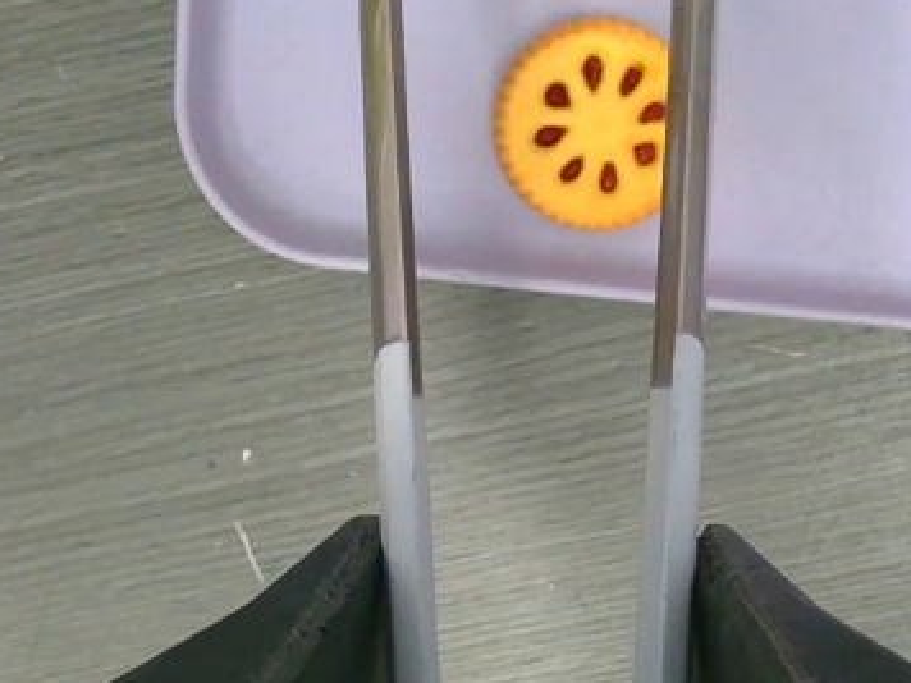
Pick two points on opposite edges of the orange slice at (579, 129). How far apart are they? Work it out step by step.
Physical size ≈ 4.4 cm
Endpoints: (575, 225), (584, 18)
Size in pixels = √((584 - 575)² + (225 - 18)²) = 207 px
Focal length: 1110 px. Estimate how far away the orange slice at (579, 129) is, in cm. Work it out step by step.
Depth = focal length × physical size / size in pixels = 1110 × 4.4 / 207 = 23.6 cm
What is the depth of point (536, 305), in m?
0.262
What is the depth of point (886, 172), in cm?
25.1
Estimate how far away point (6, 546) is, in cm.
27.7
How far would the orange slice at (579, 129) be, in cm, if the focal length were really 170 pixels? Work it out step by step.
Depth = focal length × physical size / size in pixels = 170 × 4.4 / 207 = 3.6 cm
